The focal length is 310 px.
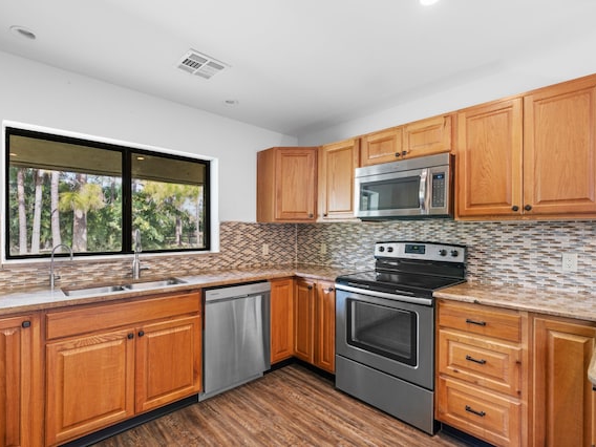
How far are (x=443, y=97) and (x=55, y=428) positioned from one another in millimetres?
3657

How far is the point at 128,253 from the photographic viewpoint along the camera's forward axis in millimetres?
2726

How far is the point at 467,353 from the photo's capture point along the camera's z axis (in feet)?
6.70

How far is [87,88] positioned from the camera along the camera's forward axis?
2.40 metres

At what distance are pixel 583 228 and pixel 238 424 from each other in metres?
2.69

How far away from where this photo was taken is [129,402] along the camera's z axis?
2115mm

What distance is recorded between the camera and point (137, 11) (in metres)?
1.68

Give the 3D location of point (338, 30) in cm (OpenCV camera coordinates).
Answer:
(24, -116, 189)

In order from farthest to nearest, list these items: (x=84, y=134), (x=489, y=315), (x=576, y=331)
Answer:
(x=84, y=134) → (x=489, y=315) → (x=576, y=331)

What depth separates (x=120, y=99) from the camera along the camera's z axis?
257cm

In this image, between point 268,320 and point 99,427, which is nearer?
point 99,427

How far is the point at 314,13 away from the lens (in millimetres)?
1731

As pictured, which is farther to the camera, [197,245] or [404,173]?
[197,245]

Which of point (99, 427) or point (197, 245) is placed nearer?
point (99, 427)

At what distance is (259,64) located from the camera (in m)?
2.26

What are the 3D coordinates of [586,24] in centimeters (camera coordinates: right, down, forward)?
(171, -118, 190)

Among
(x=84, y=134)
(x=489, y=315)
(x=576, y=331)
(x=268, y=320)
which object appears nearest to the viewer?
(x=576, y=331)

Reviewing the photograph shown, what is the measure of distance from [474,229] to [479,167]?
550mm

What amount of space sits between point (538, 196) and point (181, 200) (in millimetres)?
2943

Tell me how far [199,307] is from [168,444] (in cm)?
90

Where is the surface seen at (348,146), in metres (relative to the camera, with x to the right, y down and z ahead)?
(0.49, -0.74, 3.03)

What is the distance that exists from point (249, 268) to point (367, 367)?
1593 millimetres

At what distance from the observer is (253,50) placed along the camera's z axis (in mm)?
2084
